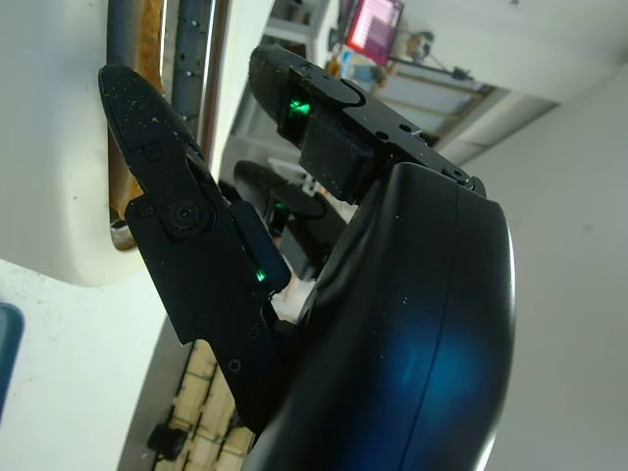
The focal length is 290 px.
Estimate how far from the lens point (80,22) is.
I'd say 9.2 centimetres.

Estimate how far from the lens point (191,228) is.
I'd say 7.3 centimetres.

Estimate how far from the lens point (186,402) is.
I'd say 318.7 centimetres.

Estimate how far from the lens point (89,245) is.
I'd say 12.4 centimetres.

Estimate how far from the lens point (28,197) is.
I'd say 10.8 centimetres.

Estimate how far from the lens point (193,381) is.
I'd say 317.2 centimetres.

